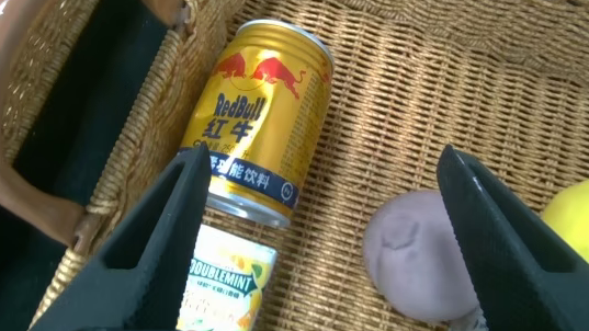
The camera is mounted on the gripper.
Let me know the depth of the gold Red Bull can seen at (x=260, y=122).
16.1 cm.
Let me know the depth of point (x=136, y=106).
15.7 cm.
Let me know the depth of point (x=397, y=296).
17.2 cm.
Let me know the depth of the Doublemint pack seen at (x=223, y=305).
15.8 cm.
